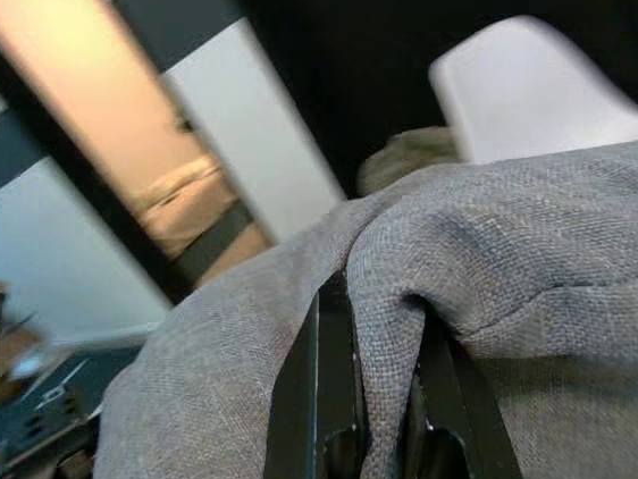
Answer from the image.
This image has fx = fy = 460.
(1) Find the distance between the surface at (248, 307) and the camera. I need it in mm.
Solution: ~127 millimetres
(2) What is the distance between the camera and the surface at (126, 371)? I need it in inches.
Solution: ~4.9 inches
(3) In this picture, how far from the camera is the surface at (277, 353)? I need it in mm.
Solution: ~108 millimetres
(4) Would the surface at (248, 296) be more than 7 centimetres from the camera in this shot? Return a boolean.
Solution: True
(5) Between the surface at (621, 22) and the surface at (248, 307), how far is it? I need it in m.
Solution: ~1.023 metres
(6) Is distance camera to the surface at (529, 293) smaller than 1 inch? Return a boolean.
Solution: False
